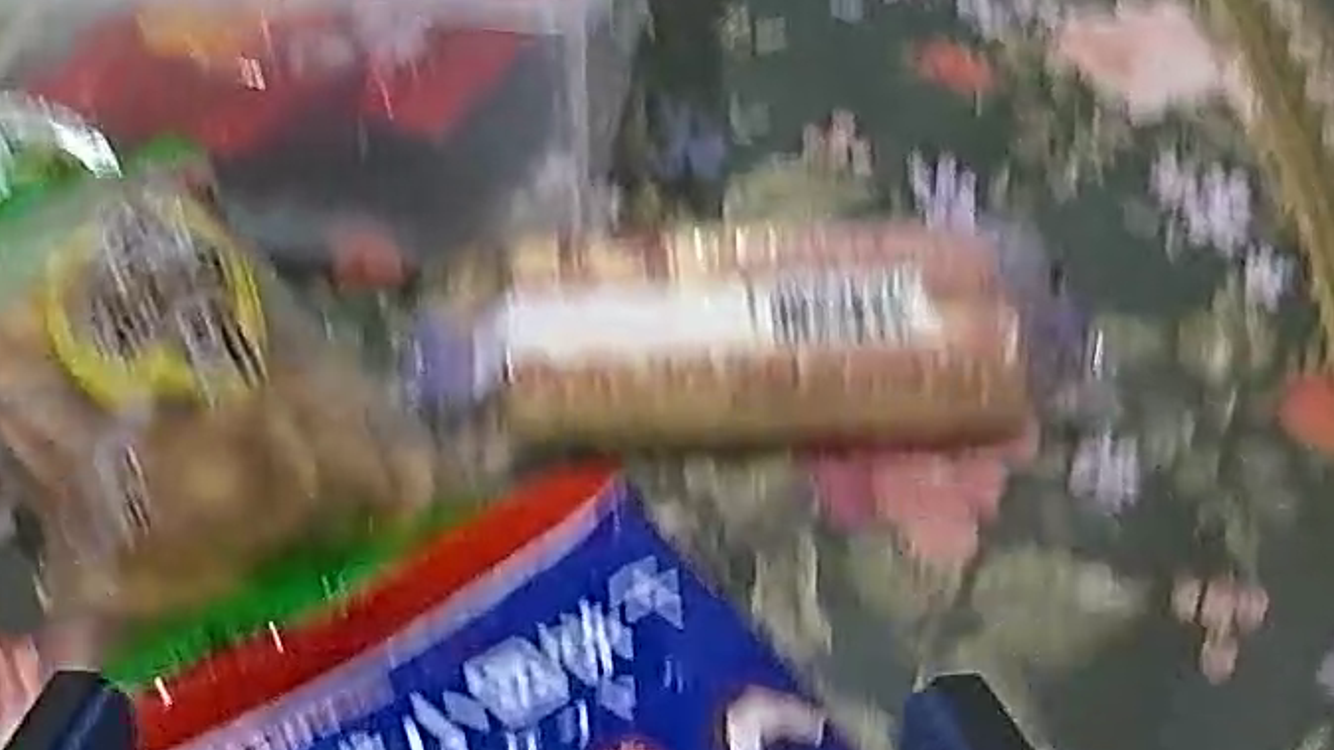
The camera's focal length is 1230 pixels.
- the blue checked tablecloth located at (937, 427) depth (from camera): not visible
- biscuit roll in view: Y
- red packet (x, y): (331, 50)
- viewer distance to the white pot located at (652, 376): no white pot visible
